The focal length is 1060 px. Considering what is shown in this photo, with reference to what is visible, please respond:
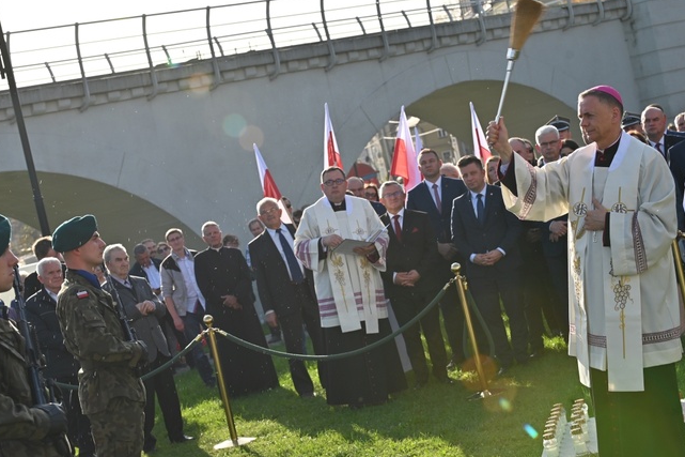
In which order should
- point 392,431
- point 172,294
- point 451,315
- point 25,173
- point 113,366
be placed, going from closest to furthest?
1. point 113,366
2. point 392,431
3. point 451,315
4. point 172,294
5. point 25,173

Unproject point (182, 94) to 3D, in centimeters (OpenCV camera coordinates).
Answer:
(-321, -267, 2119)

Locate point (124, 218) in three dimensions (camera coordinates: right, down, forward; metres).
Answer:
(-4.78, -0.21, 23.23)

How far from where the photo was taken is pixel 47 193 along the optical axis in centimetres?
2173

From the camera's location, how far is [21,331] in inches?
197

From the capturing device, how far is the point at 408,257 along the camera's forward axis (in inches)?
437

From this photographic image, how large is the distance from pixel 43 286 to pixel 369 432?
3594 mm

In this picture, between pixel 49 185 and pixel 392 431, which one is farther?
pixel 49 185

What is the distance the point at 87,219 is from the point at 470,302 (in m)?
5.46

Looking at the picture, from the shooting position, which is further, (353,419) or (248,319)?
(248,319)

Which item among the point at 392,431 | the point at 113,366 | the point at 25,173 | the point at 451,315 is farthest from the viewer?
the point at 25,173

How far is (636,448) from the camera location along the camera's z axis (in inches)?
247

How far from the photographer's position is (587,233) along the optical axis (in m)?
6.49

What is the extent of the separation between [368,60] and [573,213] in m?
17.3

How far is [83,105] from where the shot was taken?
20028 mm

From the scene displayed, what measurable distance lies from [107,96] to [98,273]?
42.6ft

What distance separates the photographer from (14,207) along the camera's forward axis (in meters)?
23.1

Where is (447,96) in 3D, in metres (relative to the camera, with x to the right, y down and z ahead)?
(2.69, -3.38, 27.32)

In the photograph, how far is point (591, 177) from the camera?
6501mm

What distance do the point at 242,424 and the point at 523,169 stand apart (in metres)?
5.76

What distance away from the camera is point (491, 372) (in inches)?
427

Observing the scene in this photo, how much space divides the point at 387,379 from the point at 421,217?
1.70 metres

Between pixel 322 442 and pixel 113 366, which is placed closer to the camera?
pixel 113 366
